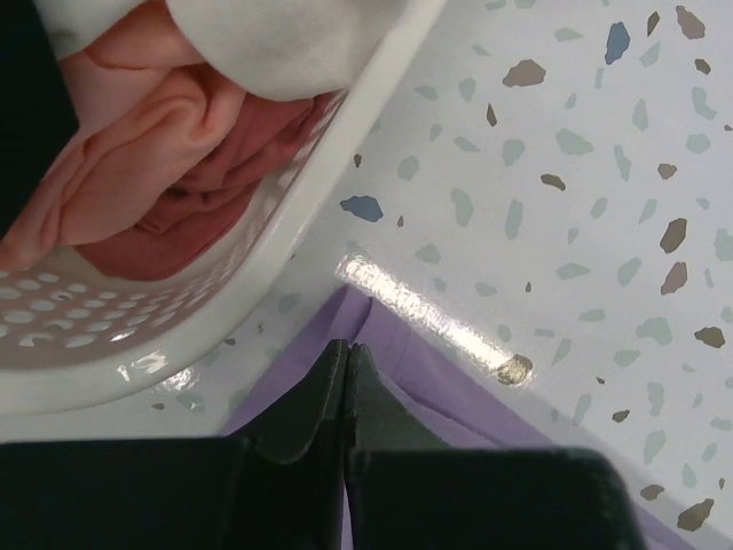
Input: Camera distance of the surface at (x=473, y=244), in m?
Output: 0.216
Input: Tell me the distance from the viewpoint to the surface at (x=613, y=461). Measure in m.
Output: 0.235
Input: Depth check: which is nearer the camera, the surface at (x=81, y=69) or the surface at (x=158, y=430)?
Output: surface at (x=81, y=69)
Input: Can you tell how far the surface at (x=659, y=511) is from the camera, in m?
Output: 0.241
Input: depth of the surface at (x=258, y=166)
Measure in m.
Output: 0.166
